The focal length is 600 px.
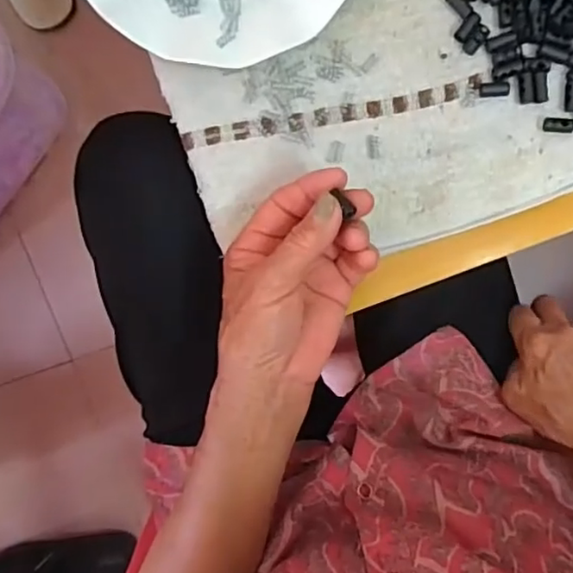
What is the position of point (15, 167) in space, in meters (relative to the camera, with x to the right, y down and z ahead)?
(-0.366, -0.160, 0.858)

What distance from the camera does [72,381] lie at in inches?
39.75

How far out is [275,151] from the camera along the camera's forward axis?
0.388 m

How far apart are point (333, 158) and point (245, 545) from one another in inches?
10.03

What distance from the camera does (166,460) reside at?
0.462m

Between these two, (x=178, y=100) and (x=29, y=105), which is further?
(x=29, y=105)

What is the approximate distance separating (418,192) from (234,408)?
18.3 centimetres

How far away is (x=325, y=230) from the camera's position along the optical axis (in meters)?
0.332

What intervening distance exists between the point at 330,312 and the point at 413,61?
0.557 ft

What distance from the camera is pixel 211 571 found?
0.373m

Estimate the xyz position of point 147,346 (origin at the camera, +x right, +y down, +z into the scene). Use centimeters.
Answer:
(-10.5, 4.8, 47.1)

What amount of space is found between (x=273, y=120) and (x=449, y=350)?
0.730 ft

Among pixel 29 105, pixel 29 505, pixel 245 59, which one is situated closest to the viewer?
pixel 245 59

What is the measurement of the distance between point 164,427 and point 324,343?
7.98 inches

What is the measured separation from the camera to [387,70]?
383 millimetres

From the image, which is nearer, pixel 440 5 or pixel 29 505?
pixel 440 5

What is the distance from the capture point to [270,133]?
0.390m

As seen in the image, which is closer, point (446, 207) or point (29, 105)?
point (446, 207)

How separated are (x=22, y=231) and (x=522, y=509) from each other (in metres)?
0.752

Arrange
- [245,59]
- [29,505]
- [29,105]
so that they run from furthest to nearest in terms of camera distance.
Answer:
[29,505], [29,105], [245,59]

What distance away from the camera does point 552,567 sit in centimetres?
38.3

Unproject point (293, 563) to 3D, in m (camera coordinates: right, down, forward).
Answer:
(0.006, 0.175, 0.369)

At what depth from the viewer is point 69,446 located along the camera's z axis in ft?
3.381
